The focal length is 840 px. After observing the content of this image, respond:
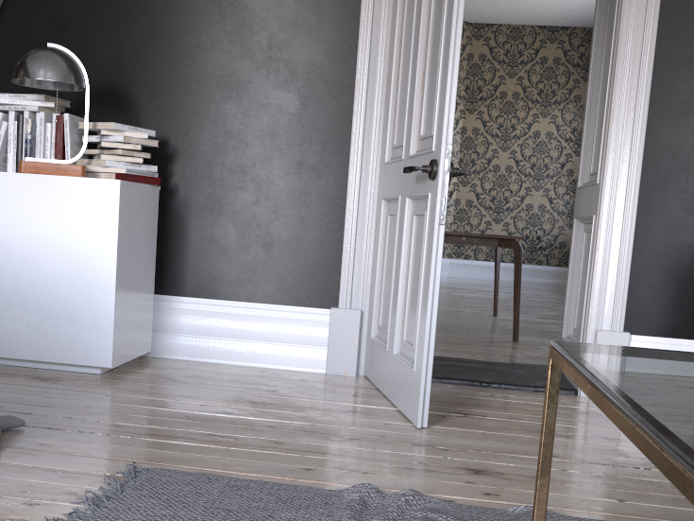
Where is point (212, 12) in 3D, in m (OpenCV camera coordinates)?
(-0.67, -1.24, 4.25)

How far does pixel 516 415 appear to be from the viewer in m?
3.59

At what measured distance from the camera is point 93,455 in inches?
99.2

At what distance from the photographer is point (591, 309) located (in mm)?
4141

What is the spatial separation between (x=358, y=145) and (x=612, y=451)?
191 cm

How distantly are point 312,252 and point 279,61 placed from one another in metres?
0.96

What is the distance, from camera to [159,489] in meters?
2.24

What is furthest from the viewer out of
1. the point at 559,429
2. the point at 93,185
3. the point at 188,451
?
the point at 93,185

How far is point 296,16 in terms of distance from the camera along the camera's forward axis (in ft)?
13.8

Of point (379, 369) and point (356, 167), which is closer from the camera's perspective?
point (379, 369)

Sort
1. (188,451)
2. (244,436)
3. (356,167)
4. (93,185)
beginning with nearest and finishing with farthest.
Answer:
(188,451), (244,436), (93,185), (356,167)

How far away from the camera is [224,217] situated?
4.29 m

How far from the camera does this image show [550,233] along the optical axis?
13.0 meters

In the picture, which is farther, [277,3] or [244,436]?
[277,3]

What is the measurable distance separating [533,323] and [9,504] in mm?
5954

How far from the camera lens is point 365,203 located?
422 centimetres

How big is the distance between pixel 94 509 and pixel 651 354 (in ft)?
4.49

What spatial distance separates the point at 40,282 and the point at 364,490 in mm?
2080

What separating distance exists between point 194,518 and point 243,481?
33 cm

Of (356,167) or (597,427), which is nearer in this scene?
(597,427)

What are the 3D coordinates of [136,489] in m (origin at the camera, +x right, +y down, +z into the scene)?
(-0.57, 0.62, 2.23)

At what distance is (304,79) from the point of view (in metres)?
4.22

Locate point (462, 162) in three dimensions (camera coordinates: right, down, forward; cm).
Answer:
(177, -151, 1312)
